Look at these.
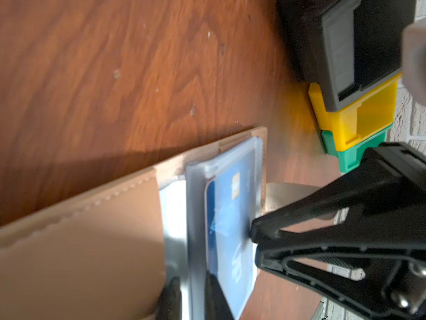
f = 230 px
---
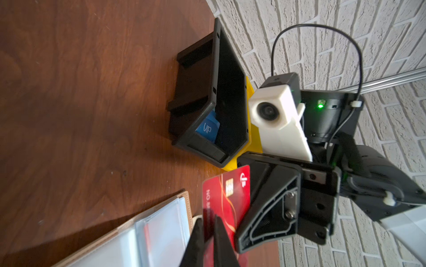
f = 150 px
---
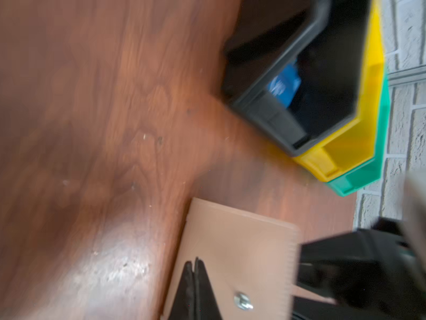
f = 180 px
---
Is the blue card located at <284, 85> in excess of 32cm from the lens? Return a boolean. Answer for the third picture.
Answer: false
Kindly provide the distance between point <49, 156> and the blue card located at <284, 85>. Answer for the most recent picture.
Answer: Straight line: 21.0cm.
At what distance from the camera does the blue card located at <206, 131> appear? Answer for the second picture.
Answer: About 25.6cm.
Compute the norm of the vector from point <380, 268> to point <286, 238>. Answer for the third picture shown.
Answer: 5.2cm
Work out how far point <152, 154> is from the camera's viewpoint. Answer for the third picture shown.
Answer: Approximately 12.7cm.
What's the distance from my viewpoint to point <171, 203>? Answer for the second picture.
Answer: Looks like 18.9cm.
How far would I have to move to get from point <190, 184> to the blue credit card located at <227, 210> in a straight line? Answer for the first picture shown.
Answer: 3.1cm or so.
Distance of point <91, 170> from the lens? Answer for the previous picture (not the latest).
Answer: Point <91, 170> sits about 13.0cm away.
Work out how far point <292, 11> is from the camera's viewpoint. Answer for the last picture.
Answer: Close to 12.3cm.
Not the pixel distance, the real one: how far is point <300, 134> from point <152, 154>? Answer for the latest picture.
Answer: Looks like 15.3cm.
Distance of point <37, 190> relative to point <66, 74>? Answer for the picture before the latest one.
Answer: About 8.7cm, straight-line.
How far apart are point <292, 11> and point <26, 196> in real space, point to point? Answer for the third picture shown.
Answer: Somewhere around 18.3cm.
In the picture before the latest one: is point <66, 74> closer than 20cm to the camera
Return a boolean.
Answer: true
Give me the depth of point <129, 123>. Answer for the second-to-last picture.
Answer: 16.6cm, roughly.
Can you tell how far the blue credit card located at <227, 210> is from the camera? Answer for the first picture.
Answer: The depth is 12.1cm.
